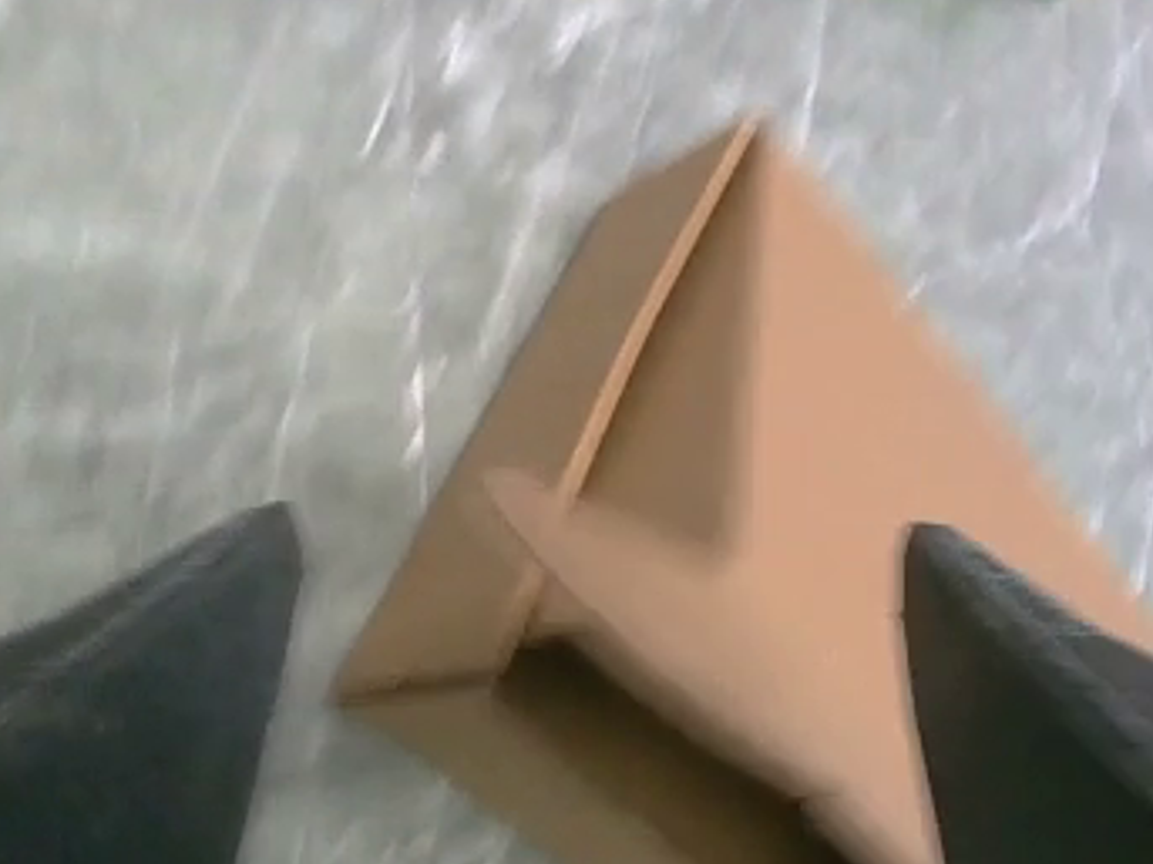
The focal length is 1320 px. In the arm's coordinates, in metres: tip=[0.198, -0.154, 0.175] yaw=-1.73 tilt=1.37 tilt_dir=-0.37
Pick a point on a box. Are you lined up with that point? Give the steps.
Box: pixel (714, 438)
Going straight down, the gripper lands at: (6, 699)
Offset right in the image ≈ 0.110 m
Offset up in the image ≈ 0.062 m
Image right, in the arm's axes = (cos(yaw), sin(yaw)) = (cos(-1.73), sin(-1.73)) = (-0.159, -0.987)
Image up, in the arm's axes = (-sin(yaw), cos(yaw)) = (0.987, -0.159)
Move = offset right × image right + offset up × image up = 0.110 × (-0.159, -0.987) + 0.062 × (0.987, -0.159) = (0.044, -0.118) m
New position = tip + move = (0.198, -0.154) + (0.044, -0.118) = (0.242, -0.272) m
Distance to move = √(0.044² + (-0.118)²) = 0.126 m
Lined up (within 0.02 m)? 0.126 ≥ 0.02, so no
